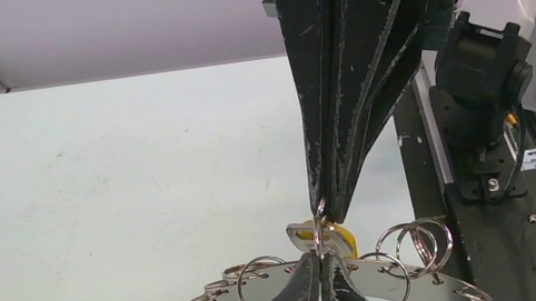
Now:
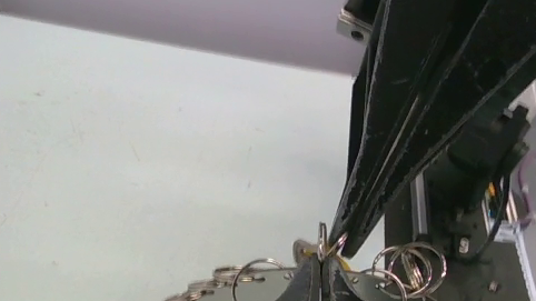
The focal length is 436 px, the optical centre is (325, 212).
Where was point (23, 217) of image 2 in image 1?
[74, 270]
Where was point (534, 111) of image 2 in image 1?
[528, 25]
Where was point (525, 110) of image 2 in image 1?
[516, 26]
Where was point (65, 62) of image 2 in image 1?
[75, 119]
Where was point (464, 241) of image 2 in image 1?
[492, 180]
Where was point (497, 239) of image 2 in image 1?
[527, 167]
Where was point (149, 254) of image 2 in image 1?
[191, 275]
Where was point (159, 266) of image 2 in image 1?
[202, 282]
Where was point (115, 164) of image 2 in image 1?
[141, 200]
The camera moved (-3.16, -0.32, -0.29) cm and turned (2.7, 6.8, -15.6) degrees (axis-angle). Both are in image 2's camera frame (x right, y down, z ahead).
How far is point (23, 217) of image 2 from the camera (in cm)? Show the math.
Same point in image 1: (74, 270)
Lens distortion: small
Without the rotation = (74, 270) rotated by (-2.7, -6.8, 15.6) degrees = (-11, 213)
Disparity in x = -11 − 23 = -34 px
Pixels from centre = -11 − 325 = -336 px
Depth = (focal length × move right − pixels from centre × move ahead) / disparity = (436 × (-3.16) − (-336) × (-0.29)) / (-34) = (-1377.76 − 97.44) / (-34) = -1475.2 / (-34) = 43.4 cm
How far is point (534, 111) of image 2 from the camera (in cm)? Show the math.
Same point in image 1: (528, 25)
Lens distortion: small
Without the rotation = (528, 25) rotated by (-2.7, -6.8, 15.6) degrees = (503, 108)
Disparity in x = 503 − 534 = -31 px
Pixels from centre = 503 − 325 = 178 px
Depth = (focal length × move right − pixels from centre × move ahead) / disparity = (436 × (-3.16) − 178 × (-0.29)) / (-31) = (-1377.76 − (-51.62)) / (-31) = -1326.14 / (-31) = 42.8 cm
